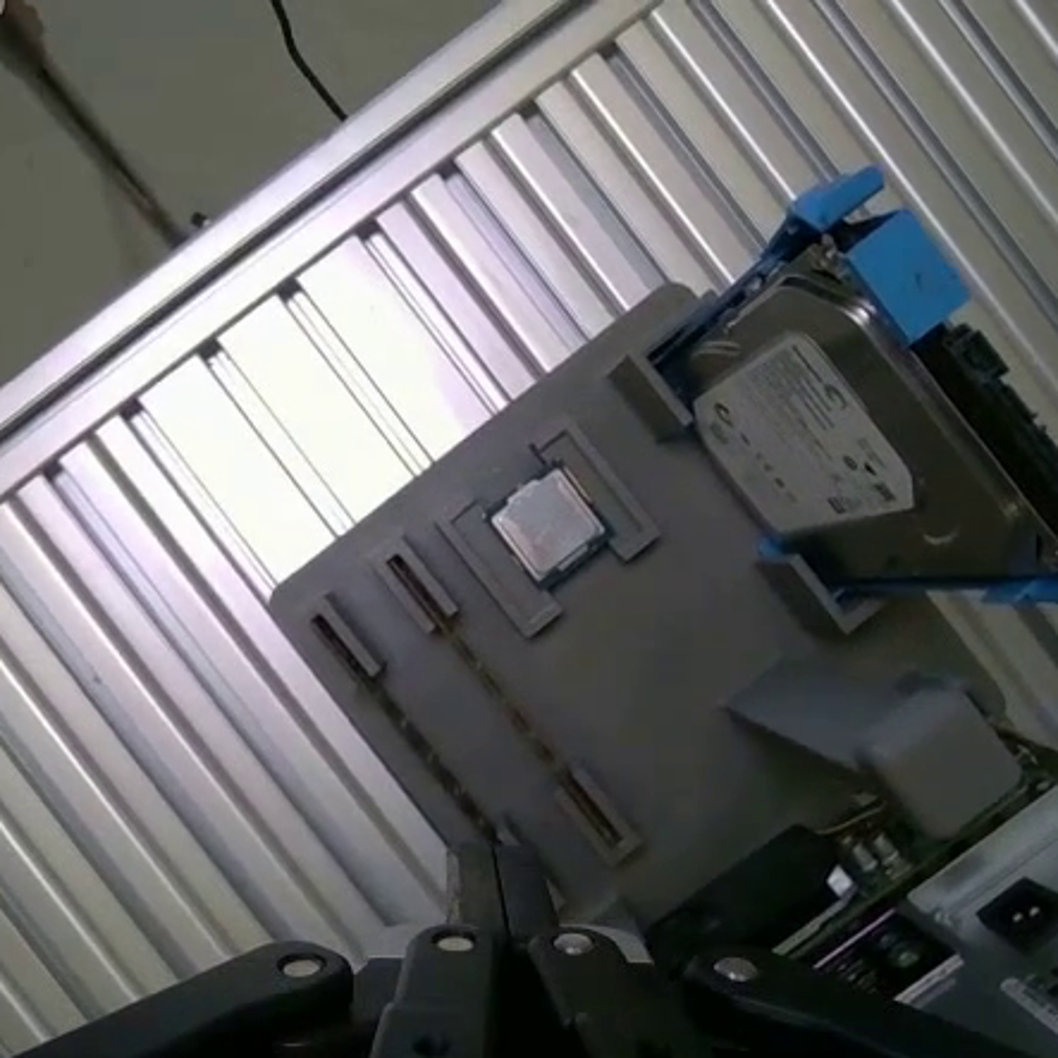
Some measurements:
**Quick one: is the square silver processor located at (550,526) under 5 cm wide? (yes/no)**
yes

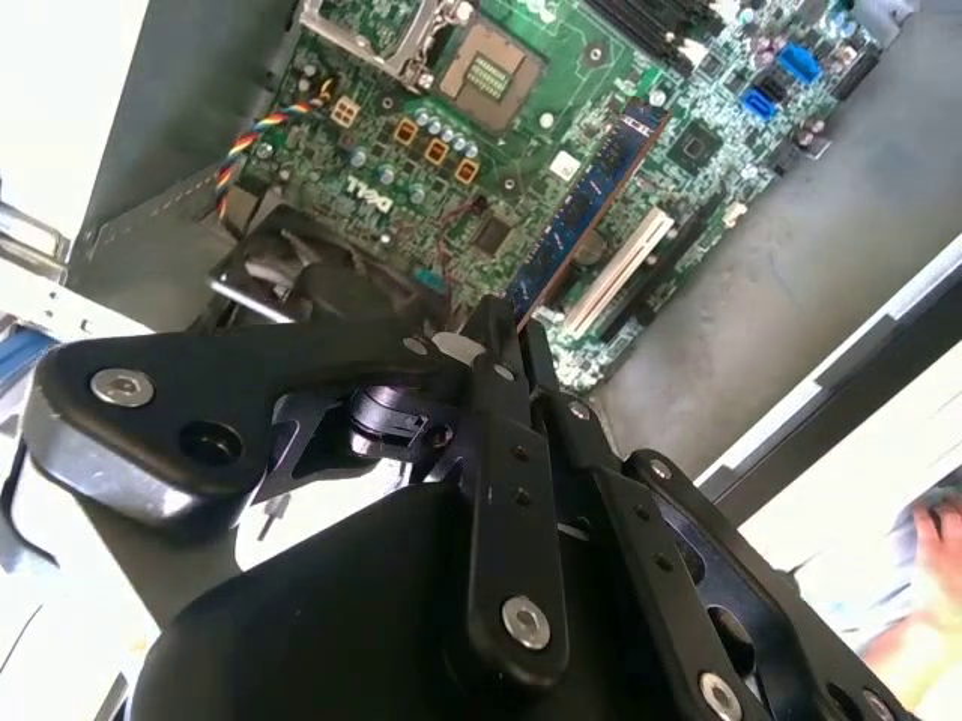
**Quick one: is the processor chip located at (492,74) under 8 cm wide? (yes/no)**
yes

